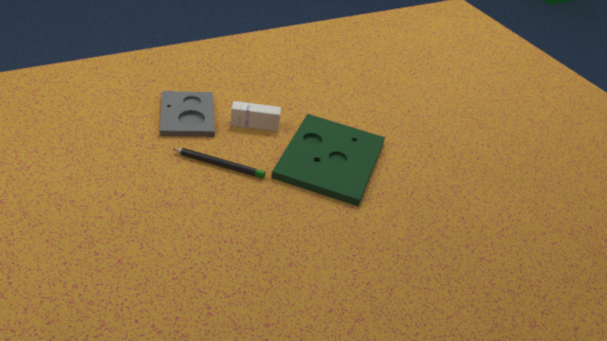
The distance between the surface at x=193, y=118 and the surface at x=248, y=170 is 12 cm.
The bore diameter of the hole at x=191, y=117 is 3 cm.
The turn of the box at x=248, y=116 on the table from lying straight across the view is 2°.
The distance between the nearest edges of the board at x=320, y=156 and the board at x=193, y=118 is 9 cm.
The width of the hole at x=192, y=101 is 2 cm.
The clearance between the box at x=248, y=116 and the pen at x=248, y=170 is 7 cm.
